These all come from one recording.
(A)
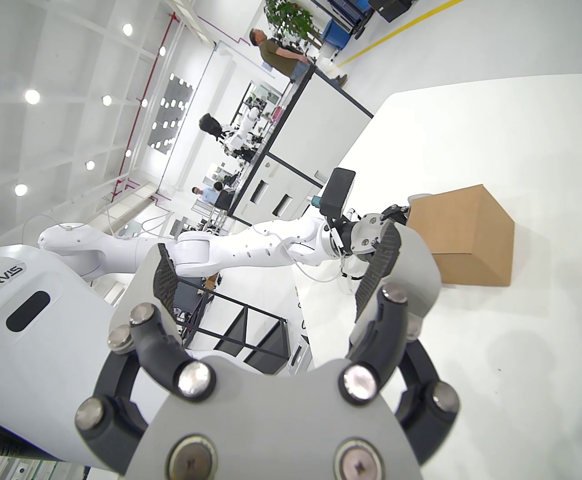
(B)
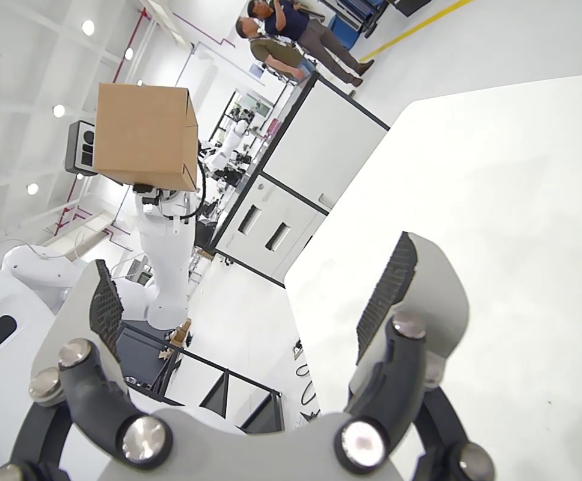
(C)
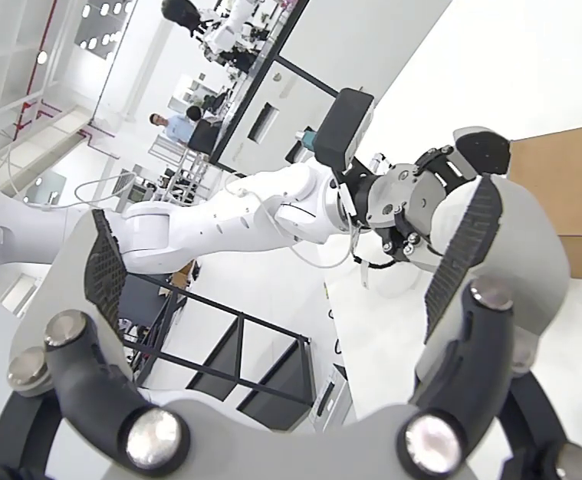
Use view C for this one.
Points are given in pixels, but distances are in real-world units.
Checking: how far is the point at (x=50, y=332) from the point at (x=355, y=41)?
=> 98 cm
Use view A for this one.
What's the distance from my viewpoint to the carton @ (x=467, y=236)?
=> 21 cm
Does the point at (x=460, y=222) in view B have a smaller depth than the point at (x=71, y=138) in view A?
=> Yep
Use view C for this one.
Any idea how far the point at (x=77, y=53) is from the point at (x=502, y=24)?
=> 608 cm
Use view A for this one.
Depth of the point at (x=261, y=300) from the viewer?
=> 244 cm
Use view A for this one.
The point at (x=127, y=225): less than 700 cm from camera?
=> Yep
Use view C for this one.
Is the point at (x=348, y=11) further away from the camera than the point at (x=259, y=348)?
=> Nope
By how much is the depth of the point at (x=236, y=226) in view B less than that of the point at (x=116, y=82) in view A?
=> 286 cm
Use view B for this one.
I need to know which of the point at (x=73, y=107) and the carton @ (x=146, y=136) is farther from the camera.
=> The point at (x=73, y=107)
